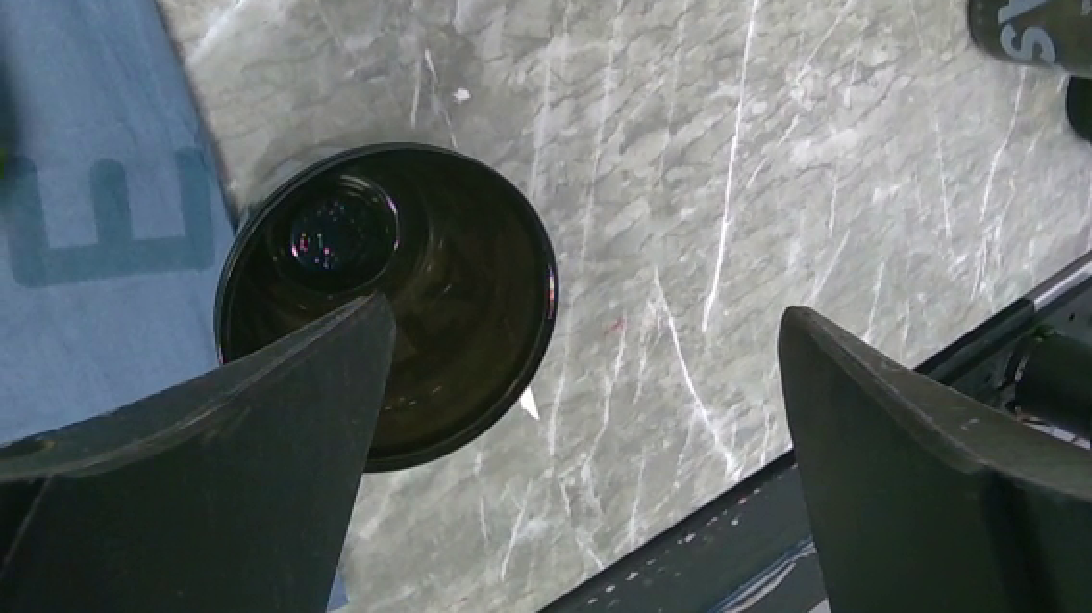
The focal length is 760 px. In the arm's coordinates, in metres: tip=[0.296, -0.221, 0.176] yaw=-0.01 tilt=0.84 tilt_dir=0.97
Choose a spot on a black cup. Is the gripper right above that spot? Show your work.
Black cup: at (1066, 4)
Spot straight below the gripper: (382, 203)
Gap right in the picture ~ 0.327 m
Gap up in the picture ~ 0.082 m
Picture right, in the arm's axes = (cos(yaw), sin(yaw)) = (cos(-0.01), sin(-0.01)) = (1.000, -0.010)
Picture up, in the arm's axes = (-sin(yaw), cos(yaw)) = (0.010, 1.000)
Move = gap right * picture right + gap up * picture up = 0.327 * (1.000, -0.010) + 0.082 * (0.010, 1.000) = (0.328, 0.079) m
Goal = tip + move = (0.296, -0.221) + (0.328, 0.079) = (0.624, -0.142) m
Length of the move = sqrt(0.328**2 + 0.079**2) = 0.337 m
Lined up (within 0.02 m)? 0.337 >= 0.02, so no
